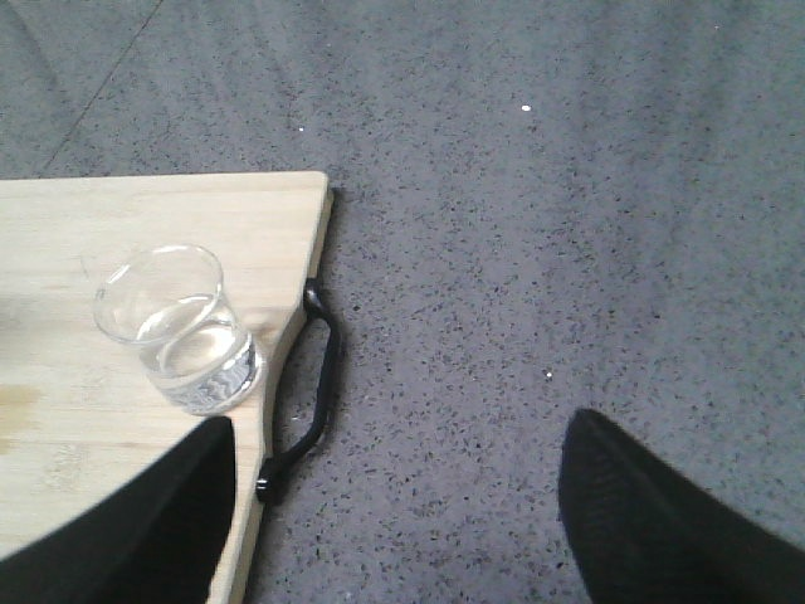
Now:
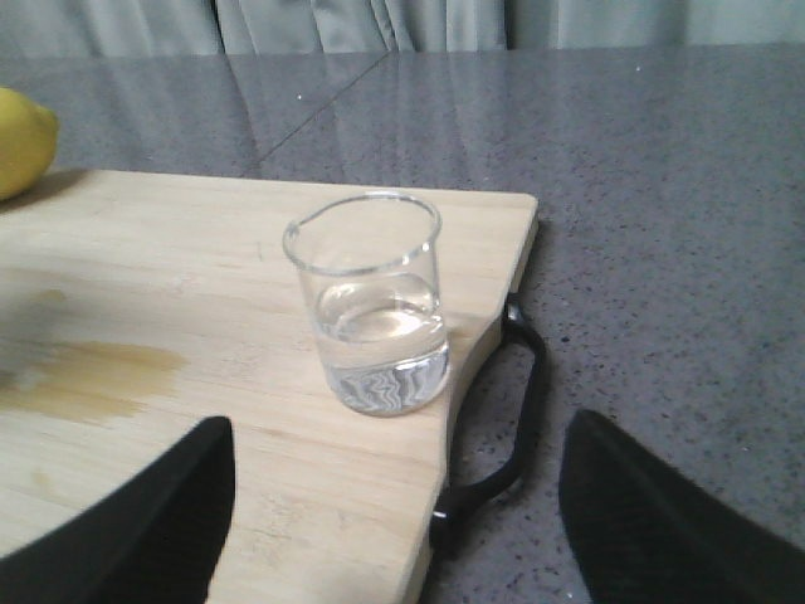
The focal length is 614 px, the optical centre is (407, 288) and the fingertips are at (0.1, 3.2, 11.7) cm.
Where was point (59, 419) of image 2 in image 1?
out of view
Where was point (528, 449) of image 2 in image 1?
[329, 410]
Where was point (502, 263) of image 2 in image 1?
[299, 252]
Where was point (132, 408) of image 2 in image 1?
[6, 445]
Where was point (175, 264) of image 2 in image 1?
[5, 292]
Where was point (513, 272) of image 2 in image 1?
[309, 258]
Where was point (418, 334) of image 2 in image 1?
[227, 356]
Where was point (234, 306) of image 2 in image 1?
[72, 330]
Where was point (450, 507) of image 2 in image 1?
[271, 473]
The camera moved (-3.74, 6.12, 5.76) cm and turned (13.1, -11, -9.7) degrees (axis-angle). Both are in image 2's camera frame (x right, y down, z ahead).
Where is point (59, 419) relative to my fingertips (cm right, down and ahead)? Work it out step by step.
Same point in image 1: out of view, so can't triangulate
Estimated depth ≈ 21.4 cm
Right of the camera = (x - centre x) * depth / focal length = (59 - 407) * 21.4 / 614 = -12.1 cm
Down from the camera = (y - centre y) * depth / focal length = (419 - 288) * 21.4 / 614 = 4.6 cm
From the fingertips = (right, down, depth) - fingertips = (-12.1, 4.6, 21.4) - (0.1, 3.2, 11.7) = (-12.2, 1.4, 9.7) cm
Would closing now pinch that exact spot? no
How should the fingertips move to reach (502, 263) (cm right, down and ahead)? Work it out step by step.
Same point in image 1: (299, 252)
Lens distortion: small
With the camera's turn undone = (299, 252) rotated by (-13.1, 11, 9.7) degrees = (413, 385)
Shift in y = 385 - 263 = 122 px
Pixels from centre = 385 - 288 = 97 px
Depth = (focal length * move down - pixels from centre * move ahead) / shift = (614 * 6.12 - 97 * 5.76) / 122 = (3757.68 - 558.72) / 122 = 3198.96 / 122 = 26.2 cm
Right of the camera = (x - centre x) * depth / focal length = (502 - 407) * 26.2 / 614 = 4.1 cm
Down from the camera = (y - centre y) * depth / focal length = (263 - 288) * 26.2 / 614 = -1.1 cm
From the fingertips = (right, down, depth) - fingertips = (4.1, -1.1, 26.2) - (0.1, 3.2, 11.7) = (4.0, -4.3, 14.5) cm
Would closing now pinch that exact spot? no
